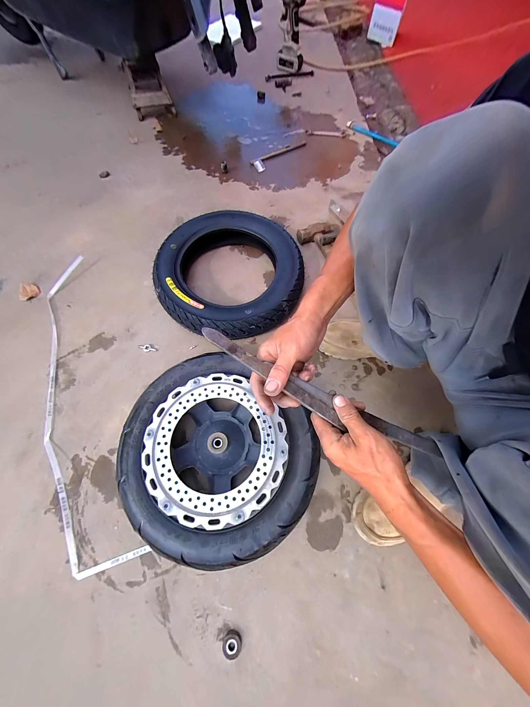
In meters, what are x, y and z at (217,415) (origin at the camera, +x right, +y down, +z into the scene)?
(-0.104, 0.135, 0.525)

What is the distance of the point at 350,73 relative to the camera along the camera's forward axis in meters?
1.120

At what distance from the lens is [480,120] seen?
0.525 ft

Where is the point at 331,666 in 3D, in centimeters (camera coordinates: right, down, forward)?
(11.1, 52.2, 40.3)

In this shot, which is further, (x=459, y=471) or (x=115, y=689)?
(x=115, y=689)

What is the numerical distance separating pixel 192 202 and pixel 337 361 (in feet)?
2.376

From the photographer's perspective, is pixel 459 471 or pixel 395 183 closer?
pixel 395 183

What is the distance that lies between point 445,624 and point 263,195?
44.84 inches

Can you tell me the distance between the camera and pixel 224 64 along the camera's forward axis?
33.81 inches

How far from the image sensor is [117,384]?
22.68 inches

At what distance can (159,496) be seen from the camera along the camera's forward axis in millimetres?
408

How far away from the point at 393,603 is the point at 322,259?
0.811m

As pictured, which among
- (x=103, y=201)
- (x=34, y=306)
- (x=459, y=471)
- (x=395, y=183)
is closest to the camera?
(x=395, y=183)

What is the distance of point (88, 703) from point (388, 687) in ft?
1.578

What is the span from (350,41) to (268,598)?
2.183m

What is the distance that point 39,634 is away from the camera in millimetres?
410

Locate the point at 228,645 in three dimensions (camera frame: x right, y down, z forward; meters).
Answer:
(-0.060, 0.486, 0.402)

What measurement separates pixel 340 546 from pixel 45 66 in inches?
100.95

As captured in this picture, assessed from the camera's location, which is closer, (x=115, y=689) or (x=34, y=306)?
(x=115, y=689)

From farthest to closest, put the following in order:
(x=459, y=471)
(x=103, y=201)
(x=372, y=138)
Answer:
(x=372, y=138) → (x=103, y=201) → (x=459, y=471)

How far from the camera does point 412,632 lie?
42.4 cm

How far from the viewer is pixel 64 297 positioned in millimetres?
677

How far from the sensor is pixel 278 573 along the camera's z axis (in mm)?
444
